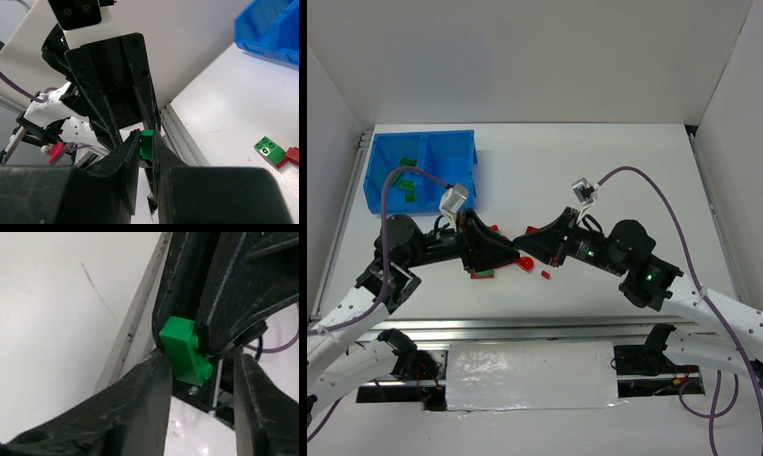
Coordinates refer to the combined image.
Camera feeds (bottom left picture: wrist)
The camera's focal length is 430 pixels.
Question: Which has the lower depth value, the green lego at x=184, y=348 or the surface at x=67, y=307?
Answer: The green lego at x=184, y=348.

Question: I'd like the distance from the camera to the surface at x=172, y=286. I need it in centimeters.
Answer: 13.6 cm.

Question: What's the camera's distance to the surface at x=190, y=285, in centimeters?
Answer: 14.5 cm.

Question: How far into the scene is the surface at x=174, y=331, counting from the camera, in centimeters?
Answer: 12.8 cm.

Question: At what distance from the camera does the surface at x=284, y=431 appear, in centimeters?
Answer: 7.7 cm.

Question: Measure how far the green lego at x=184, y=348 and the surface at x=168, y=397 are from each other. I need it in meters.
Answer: 0.024 m.

